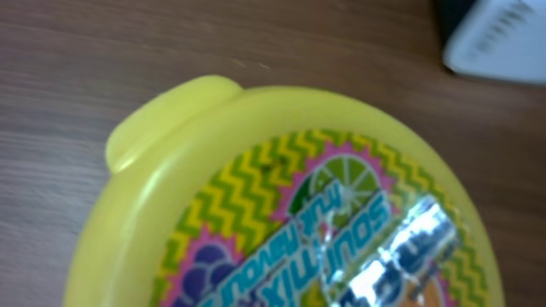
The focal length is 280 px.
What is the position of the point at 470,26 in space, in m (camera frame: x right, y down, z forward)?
(0.111, -0.072, 0.154)

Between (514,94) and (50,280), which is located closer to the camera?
(50,280)

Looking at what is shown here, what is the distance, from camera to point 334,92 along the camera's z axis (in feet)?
0.538

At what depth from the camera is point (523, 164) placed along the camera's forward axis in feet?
0.518

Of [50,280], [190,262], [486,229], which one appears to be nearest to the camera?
[190,262]

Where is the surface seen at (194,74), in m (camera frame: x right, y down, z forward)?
(-0.046, -0.046, 0.159)

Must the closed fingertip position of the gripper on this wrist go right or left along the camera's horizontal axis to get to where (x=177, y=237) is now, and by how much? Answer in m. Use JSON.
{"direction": "left", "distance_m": 0.020}

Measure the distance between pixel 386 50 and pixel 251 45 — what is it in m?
0.089

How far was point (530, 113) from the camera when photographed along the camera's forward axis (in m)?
0.174

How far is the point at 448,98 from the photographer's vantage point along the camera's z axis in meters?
0.171

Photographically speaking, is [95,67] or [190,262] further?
[95,67]

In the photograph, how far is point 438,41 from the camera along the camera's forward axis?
7.52 inches

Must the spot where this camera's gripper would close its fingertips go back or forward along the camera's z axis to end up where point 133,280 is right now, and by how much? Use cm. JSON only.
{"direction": "back", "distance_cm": 3.8}

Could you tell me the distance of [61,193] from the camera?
0.125 metres

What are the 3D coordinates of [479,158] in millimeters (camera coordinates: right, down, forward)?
(117, 2, 156)

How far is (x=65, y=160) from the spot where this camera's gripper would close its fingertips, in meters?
0.110

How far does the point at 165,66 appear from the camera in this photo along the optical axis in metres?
0.159

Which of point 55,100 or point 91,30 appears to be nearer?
point 55,100

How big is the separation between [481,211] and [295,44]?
142 millimetres

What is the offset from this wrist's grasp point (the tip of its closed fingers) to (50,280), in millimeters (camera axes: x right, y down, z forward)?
(-90, 18, 16)

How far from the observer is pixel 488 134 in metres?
0.164

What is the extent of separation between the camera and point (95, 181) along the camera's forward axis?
0.129 m

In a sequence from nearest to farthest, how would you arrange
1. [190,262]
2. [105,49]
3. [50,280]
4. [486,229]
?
1. [190,262]
2. [50,280]
3. [486,229]
4. [105,49]

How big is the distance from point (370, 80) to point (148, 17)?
0.144m

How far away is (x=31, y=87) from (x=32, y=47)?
0.093ft

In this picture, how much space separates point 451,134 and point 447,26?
7.2 centimetres
